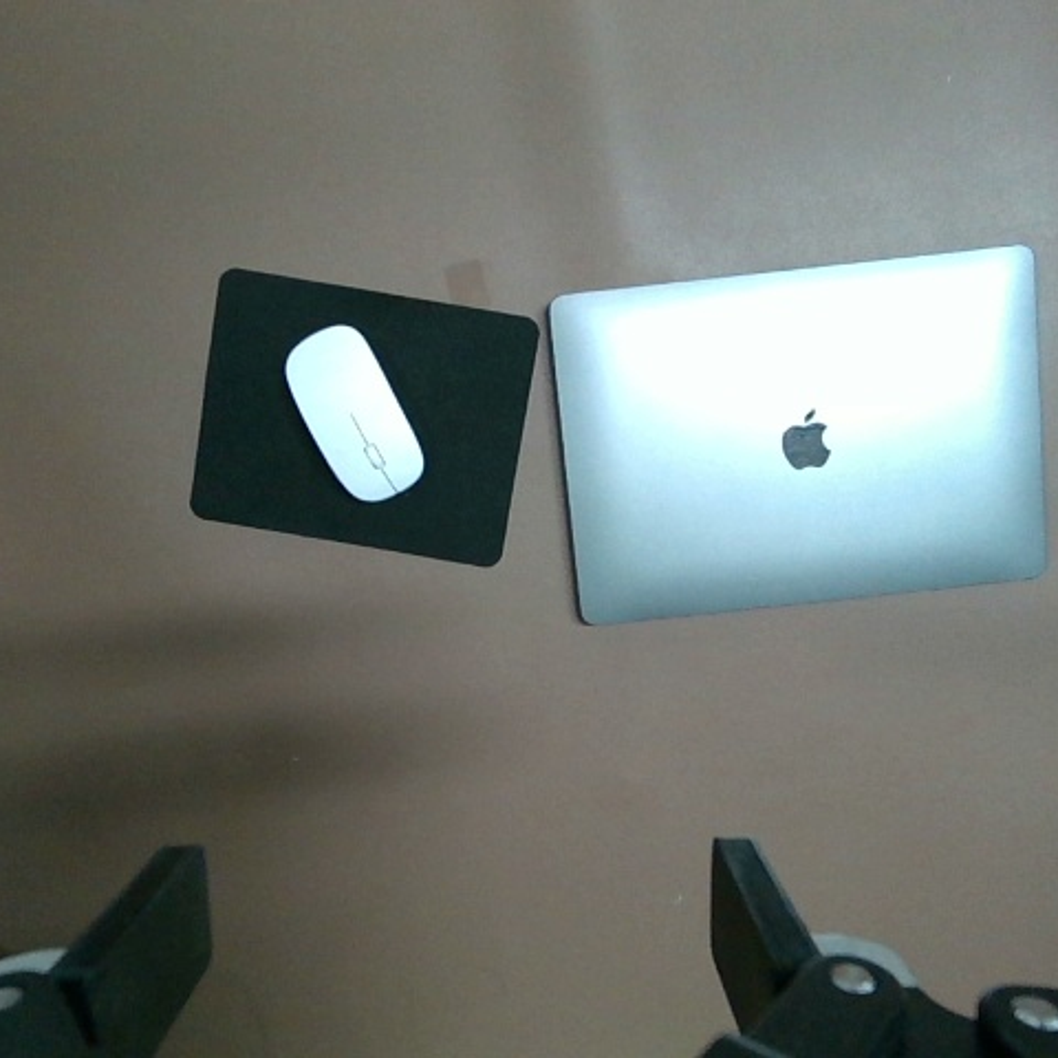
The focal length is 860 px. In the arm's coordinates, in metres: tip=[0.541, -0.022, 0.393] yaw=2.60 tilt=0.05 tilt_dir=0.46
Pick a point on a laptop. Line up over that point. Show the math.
Laptop: at (812, 435)
Spot straight below the gripper: (520, 554)
Error right in the picture ≈ 0.184 m
Error up in the picture ≈ 0.074 m
Picture right, in the arm's axes = (cos(yaw), sin(yaw)) = (cos(2.60), sin(2.60)) = (-0.857, 0.516)
Picture up, in the arm's axes = (-sin(yaw), cos(yaw)) = (-0.516, -0.857)
Move = error right · picture right + error up · picture up = 0.184 · (-0.857, 0.516) + 0.074 · (-0.516, -0.857) = (-0.196, 0.032) m
New position = tip + move = (0.541, -0.022) + (-0.196, 0.032) = (0.345, 0.010) m
Length of the move = √((-0.196)² + 0.032²) = 0.199 m
Lined up already (within 0.02 m)? 0.199 ≥ 0.02, so no
